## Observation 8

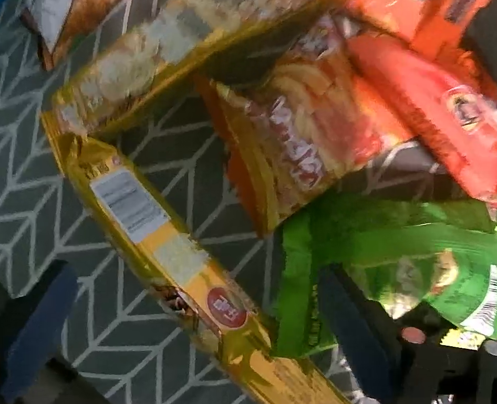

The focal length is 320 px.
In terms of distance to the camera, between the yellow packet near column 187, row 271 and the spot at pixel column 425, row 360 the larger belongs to the yellow packet near column 187, row 271.
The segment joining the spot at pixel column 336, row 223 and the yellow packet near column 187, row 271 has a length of 7 cm.
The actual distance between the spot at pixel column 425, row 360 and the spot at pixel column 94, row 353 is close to 17 cm.
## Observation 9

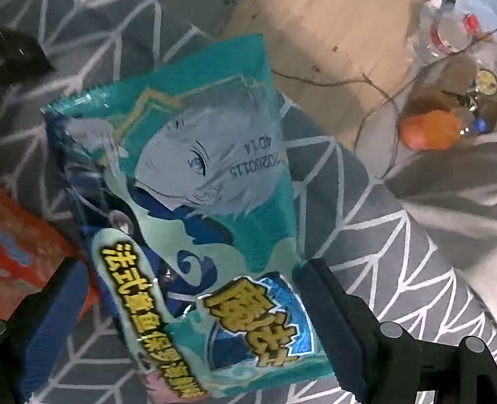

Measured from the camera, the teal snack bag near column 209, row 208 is 12 cm away.
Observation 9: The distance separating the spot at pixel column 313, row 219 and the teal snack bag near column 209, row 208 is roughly 5 cm.
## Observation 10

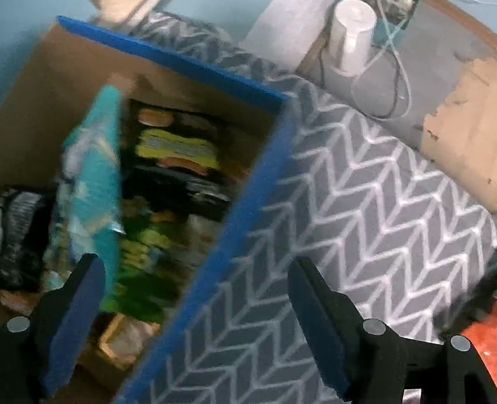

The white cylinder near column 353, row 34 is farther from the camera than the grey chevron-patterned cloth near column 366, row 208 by 49 cm.
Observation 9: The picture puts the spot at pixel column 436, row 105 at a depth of 73 cm.
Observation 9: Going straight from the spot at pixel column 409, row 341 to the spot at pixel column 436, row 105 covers 85 cm.
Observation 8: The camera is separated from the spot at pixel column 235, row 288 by 13 cm.
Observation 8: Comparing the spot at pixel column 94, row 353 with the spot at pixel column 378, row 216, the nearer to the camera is the spot at pixel column 378, row 216.
